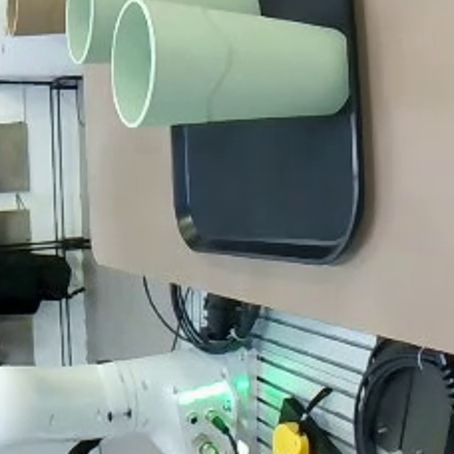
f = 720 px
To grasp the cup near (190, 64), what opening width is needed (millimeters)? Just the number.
74
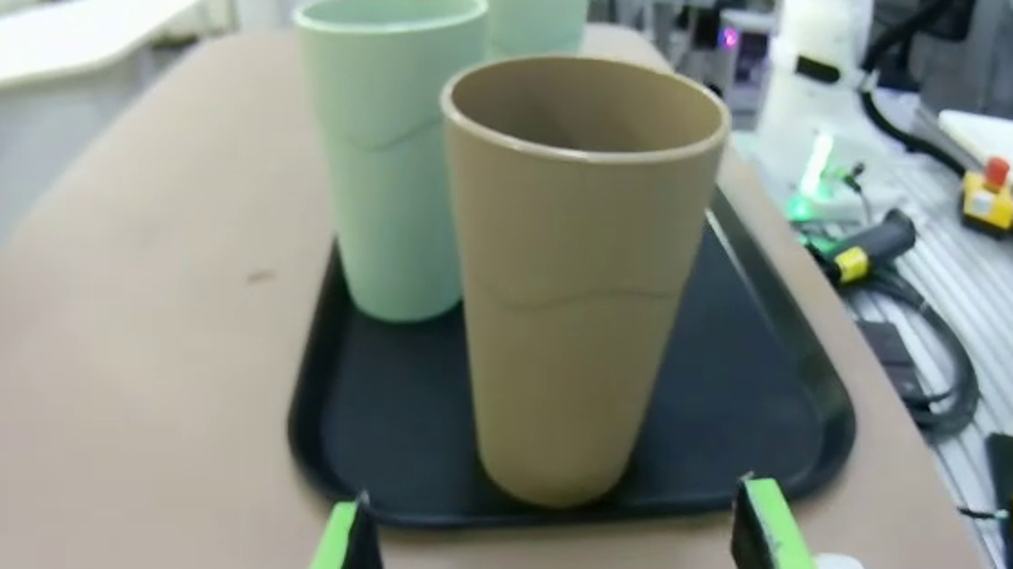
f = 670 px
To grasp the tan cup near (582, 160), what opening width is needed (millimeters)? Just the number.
71
